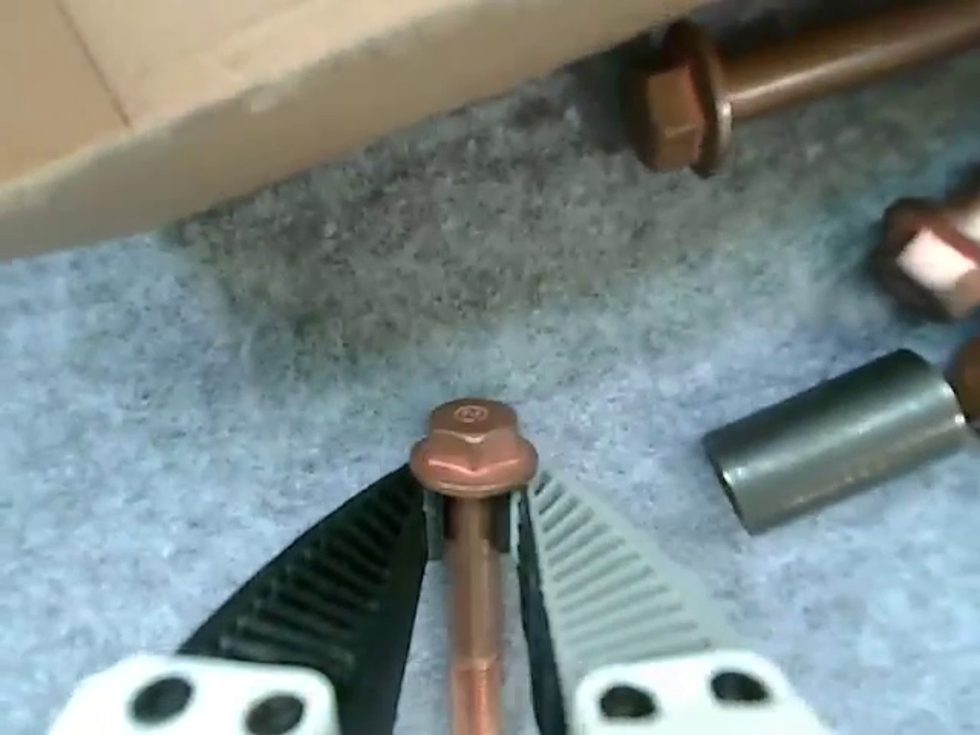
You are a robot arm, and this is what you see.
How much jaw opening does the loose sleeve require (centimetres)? approximately 1.7 centimetres
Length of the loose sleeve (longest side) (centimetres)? approximately 3.5 centimetres
